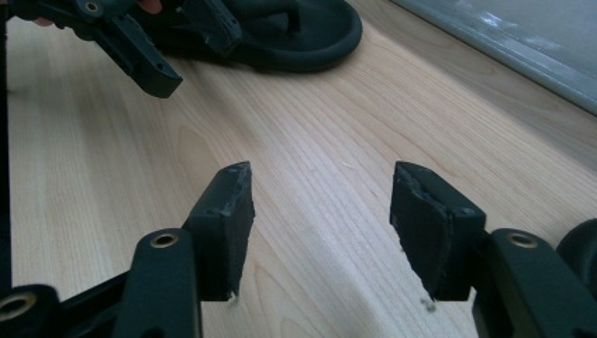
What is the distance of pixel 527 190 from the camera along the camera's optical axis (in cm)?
17.6

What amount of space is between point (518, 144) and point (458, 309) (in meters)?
0.115

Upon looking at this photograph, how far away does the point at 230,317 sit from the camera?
0.154 meters

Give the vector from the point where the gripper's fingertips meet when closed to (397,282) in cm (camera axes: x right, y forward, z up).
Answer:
(4.2, 4.3, -5.1)

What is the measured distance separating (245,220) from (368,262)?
0.327ft

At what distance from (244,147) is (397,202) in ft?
0.466

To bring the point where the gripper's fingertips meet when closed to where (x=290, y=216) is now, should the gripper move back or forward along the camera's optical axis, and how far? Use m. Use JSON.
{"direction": "forward", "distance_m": 0.070}

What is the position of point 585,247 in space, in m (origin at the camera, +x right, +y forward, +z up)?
(0.126, 0.134, -0.035)

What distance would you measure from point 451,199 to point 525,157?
5.97 inches

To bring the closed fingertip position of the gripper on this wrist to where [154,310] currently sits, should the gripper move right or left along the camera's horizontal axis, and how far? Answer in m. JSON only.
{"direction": "left", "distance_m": 0.033}

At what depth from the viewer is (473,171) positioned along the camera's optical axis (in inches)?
7.34

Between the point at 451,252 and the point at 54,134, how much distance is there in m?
0.296

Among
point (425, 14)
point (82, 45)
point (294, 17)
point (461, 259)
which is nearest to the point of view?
point (461, 259)

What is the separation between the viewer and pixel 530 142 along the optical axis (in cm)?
19.4

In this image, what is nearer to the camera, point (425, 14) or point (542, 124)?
point (542, 124)

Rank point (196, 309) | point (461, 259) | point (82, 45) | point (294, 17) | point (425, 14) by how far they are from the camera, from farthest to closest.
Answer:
point (82, 45) > point (425, 14) > point (294, 17) > point (461, 259) > point (196, 309)

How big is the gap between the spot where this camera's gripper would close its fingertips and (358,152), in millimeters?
98

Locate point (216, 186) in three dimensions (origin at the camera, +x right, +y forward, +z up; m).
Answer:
(-0.022, 0.084, -0.005)

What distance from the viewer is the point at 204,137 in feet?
0.744

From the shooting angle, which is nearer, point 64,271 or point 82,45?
point 64,271

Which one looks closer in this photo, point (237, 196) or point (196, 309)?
point (196, 309)

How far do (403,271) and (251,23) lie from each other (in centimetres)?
23.6

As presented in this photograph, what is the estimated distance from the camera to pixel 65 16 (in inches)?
5.43

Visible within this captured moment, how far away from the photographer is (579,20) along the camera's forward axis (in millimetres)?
250

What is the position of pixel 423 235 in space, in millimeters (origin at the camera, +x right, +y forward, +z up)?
(34, 82, -18)

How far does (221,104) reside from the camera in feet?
0.802

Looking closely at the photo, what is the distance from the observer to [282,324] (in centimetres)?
15.0
